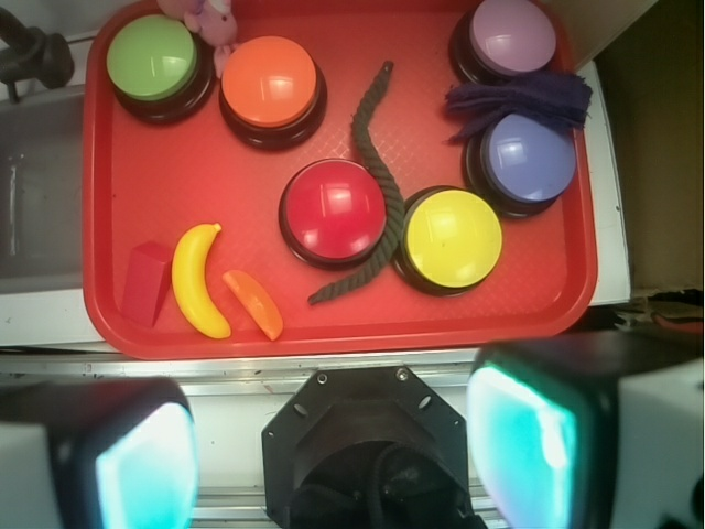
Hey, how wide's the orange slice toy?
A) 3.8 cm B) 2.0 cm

B

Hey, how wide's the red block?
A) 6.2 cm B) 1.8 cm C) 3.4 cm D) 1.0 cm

C

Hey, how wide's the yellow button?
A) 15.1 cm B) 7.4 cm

B

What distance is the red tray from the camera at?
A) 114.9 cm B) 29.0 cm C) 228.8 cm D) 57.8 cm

B

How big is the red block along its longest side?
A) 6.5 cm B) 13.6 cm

A

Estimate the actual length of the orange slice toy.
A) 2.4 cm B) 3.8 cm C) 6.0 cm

C

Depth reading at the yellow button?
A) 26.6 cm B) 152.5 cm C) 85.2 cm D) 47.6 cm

A

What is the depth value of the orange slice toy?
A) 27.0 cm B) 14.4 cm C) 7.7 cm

A

